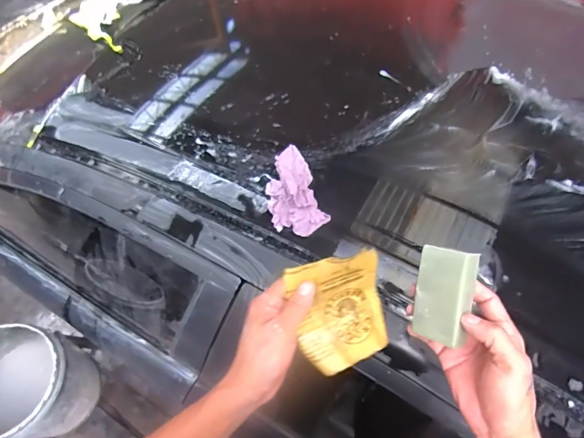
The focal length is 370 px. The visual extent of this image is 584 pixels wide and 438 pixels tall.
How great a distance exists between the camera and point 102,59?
3.021 feet

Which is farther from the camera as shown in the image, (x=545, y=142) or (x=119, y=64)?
(x=119, y=64)

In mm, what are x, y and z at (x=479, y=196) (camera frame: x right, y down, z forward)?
(332, -40, 654)

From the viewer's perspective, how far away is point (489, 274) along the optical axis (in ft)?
1.94

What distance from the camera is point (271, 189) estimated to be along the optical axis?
0.65m

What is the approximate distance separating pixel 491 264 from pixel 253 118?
1.658 ft

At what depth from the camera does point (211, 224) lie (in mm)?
641

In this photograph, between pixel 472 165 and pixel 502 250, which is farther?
pixel 472 165

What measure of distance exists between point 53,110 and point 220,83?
3.225ft

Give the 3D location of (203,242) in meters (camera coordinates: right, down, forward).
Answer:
(-0.153, 0.041, 0.641)

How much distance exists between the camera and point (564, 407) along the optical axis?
533 mm

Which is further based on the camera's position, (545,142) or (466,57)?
(466,57)

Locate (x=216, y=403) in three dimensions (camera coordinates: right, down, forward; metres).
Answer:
(-0.071, 0.175, 0.350)

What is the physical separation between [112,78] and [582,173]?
99.0cm

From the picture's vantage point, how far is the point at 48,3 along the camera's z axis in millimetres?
1482

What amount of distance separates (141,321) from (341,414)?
2.456 ft

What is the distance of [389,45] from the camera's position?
856 millimetres

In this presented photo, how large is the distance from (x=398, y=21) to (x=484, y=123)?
355 millimetres

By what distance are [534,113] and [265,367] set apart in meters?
0.75

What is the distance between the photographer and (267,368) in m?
0.36

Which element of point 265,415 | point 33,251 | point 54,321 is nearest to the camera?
point 33,251

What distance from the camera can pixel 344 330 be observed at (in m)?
0.43

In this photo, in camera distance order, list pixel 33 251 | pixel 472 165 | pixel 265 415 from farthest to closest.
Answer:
pixel 265 415 → pixel 33 251 → pixel 472 165
